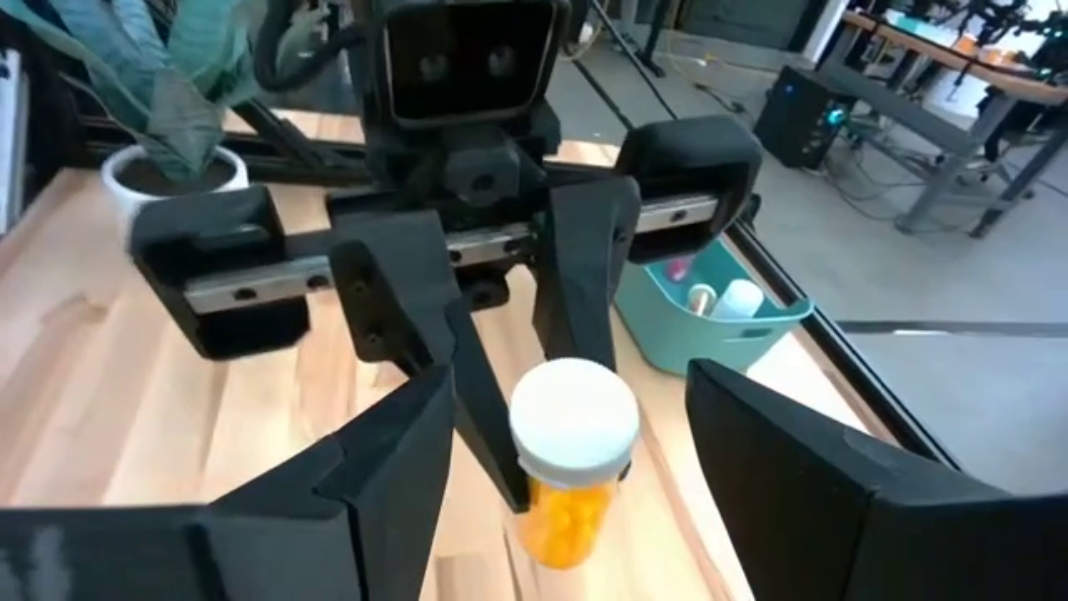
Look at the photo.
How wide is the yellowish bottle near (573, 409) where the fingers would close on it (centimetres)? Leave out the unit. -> 2.0
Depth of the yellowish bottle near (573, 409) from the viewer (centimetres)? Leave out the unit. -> 10.6
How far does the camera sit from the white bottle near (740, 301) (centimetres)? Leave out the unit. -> 47.3
